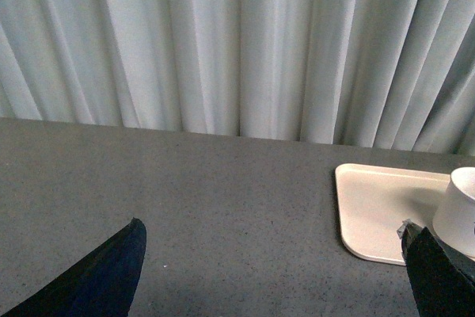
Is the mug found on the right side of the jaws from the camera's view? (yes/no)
Yes
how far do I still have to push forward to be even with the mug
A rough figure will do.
Around 8 inches
